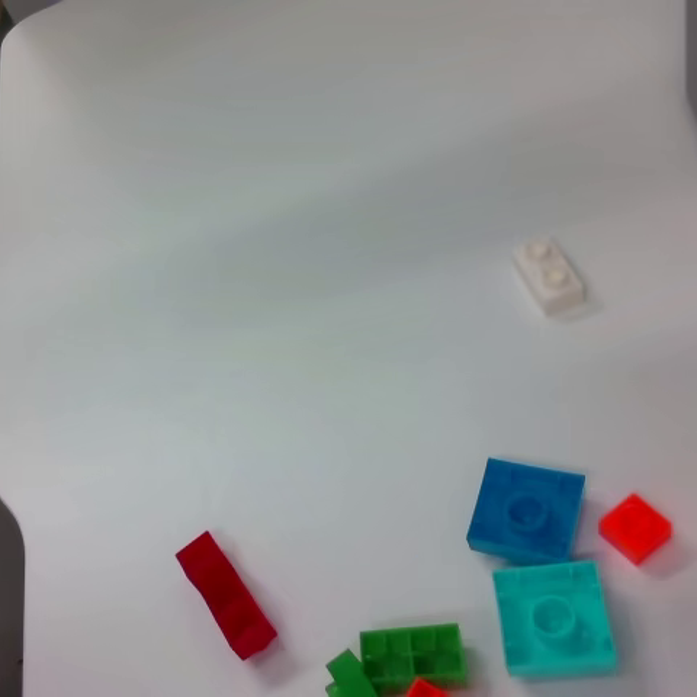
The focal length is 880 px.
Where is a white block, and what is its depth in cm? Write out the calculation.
Position in the image: (551, 276)
Opposite edges: (528, 290), (571, 264)
Span in the image = √((571 − 528)² + (290 − 264)²) = 50 px
True span ≈ 1.9 cm
Distance = focal length × true span / span in the image = 880 × 1.9 / 50 = 33.4 cm
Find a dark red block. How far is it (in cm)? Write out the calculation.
Position in the image: (224, 593)
Opposite edges: (209, 608), (244, 585)
Span in the image = √((244 − 209)² + (608 − 585)²) = 42 px
True span ≈ 1.5 cm
Distance = focal length × true span / span in the image = 880 × 1.5 / 42 = 31.4 cm
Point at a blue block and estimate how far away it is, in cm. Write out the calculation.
Position in the image: (526, 508)
Opposite edges: (517, 565), (535, 466)
Span in the image = √((535 − 517)² + (565 − 466)²) = 101 px
True span ≈ 3.4 cm
Distance = focal length × true span / span in the image = 880 × 3.4 / 101 = 29.6 cm
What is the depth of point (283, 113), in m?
0.478
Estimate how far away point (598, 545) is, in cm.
28.6
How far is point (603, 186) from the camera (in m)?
0.372
